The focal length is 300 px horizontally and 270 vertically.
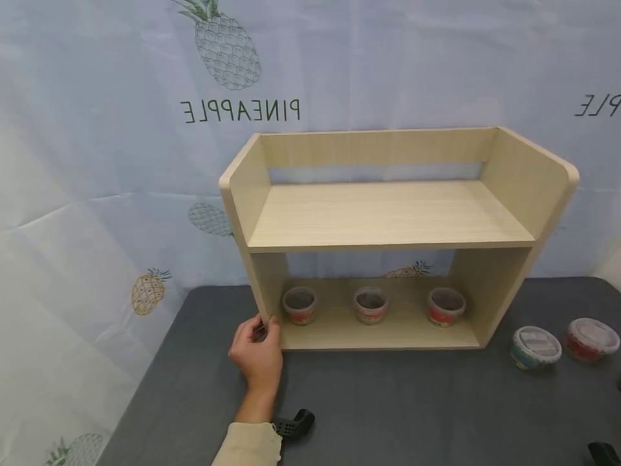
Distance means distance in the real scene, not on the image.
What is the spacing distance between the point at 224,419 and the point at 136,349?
1.003 ft

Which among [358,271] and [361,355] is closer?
[361,355]

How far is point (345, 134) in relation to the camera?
0.49 meters

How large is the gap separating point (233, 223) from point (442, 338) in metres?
0.47

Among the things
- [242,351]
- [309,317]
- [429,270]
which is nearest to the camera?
[242,351]

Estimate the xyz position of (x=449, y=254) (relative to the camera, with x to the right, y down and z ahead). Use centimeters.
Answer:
(32.3, 5.5, 67.0)

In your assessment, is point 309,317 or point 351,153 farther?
point 309,317

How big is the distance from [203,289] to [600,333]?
813 millimetres

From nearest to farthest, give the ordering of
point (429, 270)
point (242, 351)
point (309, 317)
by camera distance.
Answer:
point (242, 351)
point (309, 317)
point (429, 270)

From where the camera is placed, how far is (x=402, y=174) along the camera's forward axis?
53.3 centimetres

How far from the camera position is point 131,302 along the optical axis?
691 mm

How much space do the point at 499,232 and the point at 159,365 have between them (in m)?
0.63

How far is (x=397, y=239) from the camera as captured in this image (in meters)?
0.38

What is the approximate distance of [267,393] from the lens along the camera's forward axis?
45.2 cm

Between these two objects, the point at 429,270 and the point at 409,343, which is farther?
the point at 429,270

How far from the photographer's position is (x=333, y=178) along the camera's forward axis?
548 mm

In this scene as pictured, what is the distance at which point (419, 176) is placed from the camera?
530 millimetres

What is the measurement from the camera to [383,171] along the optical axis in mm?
528

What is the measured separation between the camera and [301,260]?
0.69m

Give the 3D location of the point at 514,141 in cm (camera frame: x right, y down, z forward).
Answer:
(29.4, -14.7, 40.9)

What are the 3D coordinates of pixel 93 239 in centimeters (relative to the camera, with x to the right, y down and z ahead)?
(-42.9, 1.5, 62.2)

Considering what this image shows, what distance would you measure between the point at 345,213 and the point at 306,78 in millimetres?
230

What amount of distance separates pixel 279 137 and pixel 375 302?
385 mm
